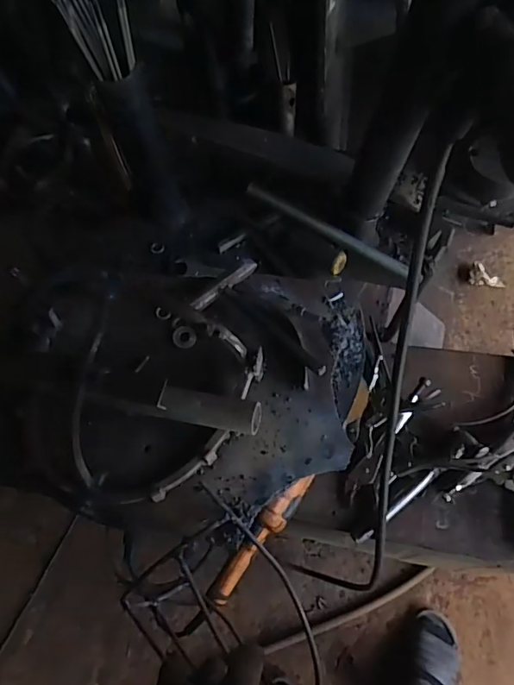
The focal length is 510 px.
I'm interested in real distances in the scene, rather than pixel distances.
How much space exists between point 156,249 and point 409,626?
1011 millimetres

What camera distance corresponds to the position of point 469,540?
0.740 m

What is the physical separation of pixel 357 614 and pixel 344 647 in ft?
0.241

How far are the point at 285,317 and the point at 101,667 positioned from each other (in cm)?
108.3

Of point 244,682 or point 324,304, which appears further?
point 324,304

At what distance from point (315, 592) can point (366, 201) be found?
966 mm

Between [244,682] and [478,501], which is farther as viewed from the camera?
[478,501]

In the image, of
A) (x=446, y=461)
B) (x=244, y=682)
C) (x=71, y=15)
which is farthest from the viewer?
(x=446, y=461)

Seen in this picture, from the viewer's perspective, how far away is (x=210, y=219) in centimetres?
69.5

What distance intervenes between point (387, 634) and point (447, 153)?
3.527 ft

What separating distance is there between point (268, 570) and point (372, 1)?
1115 millimetres

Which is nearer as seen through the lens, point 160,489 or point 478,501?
point 160,489

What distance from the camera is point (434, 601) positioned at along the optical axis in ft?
3.817

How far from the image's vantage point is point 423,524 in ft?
2.523

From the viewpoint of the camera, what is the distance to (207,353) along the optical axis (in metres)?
0.578

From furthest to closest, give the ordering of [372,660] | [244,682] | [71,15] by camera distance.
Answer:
[372,660] > [71,15] > [244,682]

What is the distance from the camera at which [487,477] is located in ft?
2.459

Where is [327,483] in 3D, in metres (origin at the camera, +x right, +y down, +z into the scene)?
(0.110, 0.221, 0.804)

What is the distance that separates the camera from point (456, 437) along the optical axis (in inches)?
31.44

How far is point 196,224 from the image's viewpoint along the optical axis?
0.697 metres

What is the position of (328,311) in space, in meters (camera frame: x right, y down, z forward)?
(0.081, -0.036, 0.584)

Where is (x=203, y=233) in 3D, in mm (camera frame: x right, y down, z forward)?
(-71, -146, 687)

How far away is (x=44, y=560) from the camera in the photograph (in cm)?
136.7
